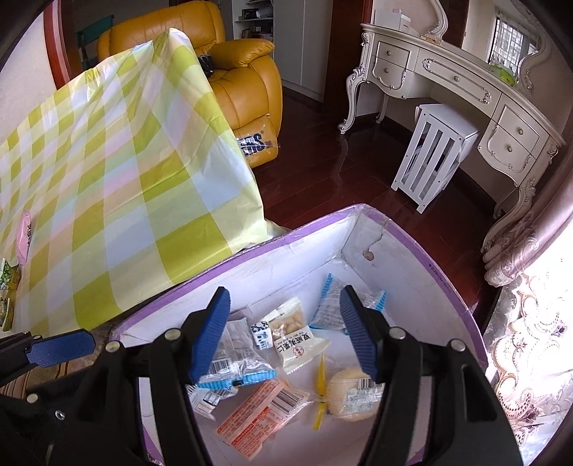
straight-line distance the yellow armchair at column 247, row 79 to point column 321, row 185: 63 cm
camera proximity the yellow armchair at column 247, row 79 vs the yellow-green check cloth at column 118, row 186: the yellow-green check cloth
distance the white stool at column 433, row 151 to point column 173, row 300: 104 cm
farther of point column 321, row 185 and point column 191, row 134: point column 321, row 185
